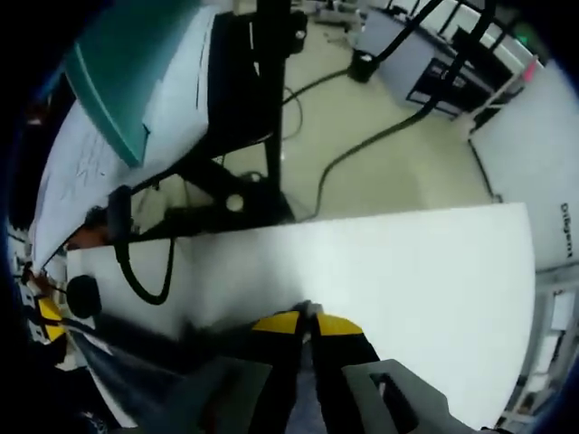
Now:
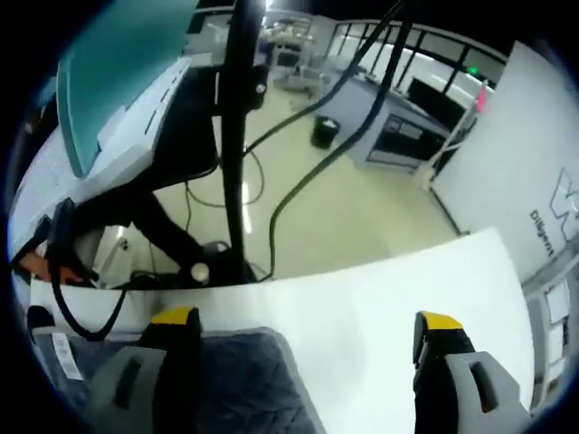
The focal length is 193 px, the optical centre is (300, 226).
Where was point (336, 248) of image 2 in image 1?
[370, 183]
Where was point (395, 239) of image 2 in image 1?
[429, 183]
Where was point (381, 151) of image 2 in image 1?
[421, 93]
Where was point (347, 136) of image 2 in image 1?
[387, 73]
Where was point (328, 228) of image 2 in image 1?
[364, 162]
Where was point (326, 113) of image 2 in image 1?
[364, 47]
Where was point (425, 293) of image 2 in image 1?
[448, 252]
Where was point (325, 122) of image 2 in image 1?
[363, 57]
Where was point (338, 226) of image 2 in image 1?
[374, 162]
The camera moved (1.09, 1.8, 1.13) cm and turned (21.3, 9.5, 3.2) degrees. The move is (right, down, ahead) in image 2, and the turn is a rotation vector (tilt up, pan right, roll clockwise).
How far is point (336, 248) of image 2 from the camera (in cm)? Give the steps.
In image 1: (370, 183)
Lens distortion: small
Corrected for the turn = (370, 183) rotated by (-21.3, -9.5, -3.2) degrees = (334, 253)
Shift in y = 253 − 248 = 5 px, too small to triangulate
Depth ≈ 121.1 cm
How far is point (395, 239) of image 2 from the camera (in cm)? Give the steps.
In image 1: (429, 183)
Lens distortion: too large to triangulate
Depth ≈ 139.6 cm
